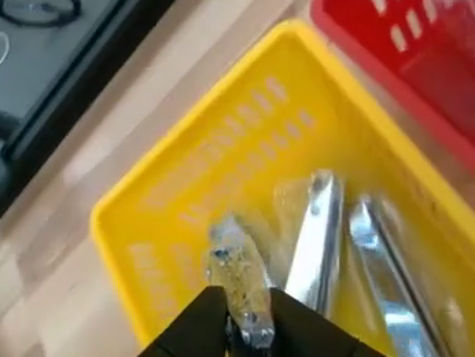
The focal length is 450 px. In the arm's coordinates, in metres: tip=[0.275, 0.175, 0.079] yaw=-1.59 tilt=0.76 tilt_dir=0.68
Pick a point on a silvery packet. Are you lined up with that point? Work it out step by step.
Silvery packet: pixel (238, 291)
Spot straight below the gripper: (245, 311)
Gap right in the picture ≈ 0.003 m
Gap up in the picture ≈ 0.004 m
Picture right, in the arm's axes = (cos(yaw), sin(yaw)) = (cos(-1.59), sin(-1.59)) = (-0.019, -1.000)
Picture up, in the arm's axes = (-sin(yaw), cos(yaw)) = (1.000, -0.019)
Move = gap right × picture right + gap up × picture up = 0.003 × (-0.019, -1.000) + 0.004 × (1.000, -0.019) = (0.004, -0.003) m
Target = tip + move = (0.275, 0.175) + (0.004, -0.003) = (0.279, 0.172) m
Length of the move = √(0.004² + (-0.003)²) = 0.005 m
Lined up (within 0.02 m)? 0.005 < 0.02, so yes
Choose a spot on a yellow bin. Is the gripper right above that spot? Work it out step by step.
Yellow bin: pixel (158, 223)
Spot straight below the gripper: (245, 311)
Gap right in the picture ≈ -0.073 m
Gap up in the picture ≈ 0.044 m
Picture right, in the arm's axes = (cos(yaw), sin(yaw)) = (cos(-1.59), sin(-1.59)) = (-0.019, -1.000)
Picture up, in the arm's axes = (-sin(yaw), cos(yaw)) = (1.000, -0.019)
Move = gap right × picture right + gap up × picture up = -0.073 × (-0.019, -1.000) + 0.044 × (1.000, -0.019) = (0.045, 0.072) m
Target = tip + move = (0.275, 0.175) + (0.045, 0.072) = (0.320, 0.247) m
Length of the move = √(0.045² + 0.072²) = 0.085 m
Lined up (within 0.02 m)? 0.085 ≥ 0.02, so no
